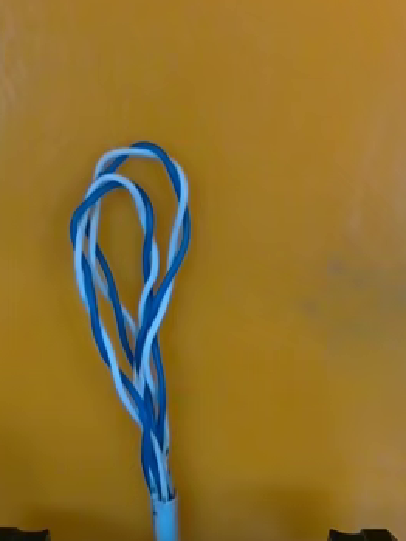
- Depth reading at the spot at pixel (203, 126)?
- 9.8 centimetres.
- is the camera less than 4.4 centimetres away from the bin floor located at (374, 67)
Return a boolean.
- False
- Please tell me the depth of the spot at pixel (149, 149) as seen from the camera.
- 9.7 centimetres.
- Estimate the camera's range to the spot at pixel (296, 137).
- 10.0 centimetres.
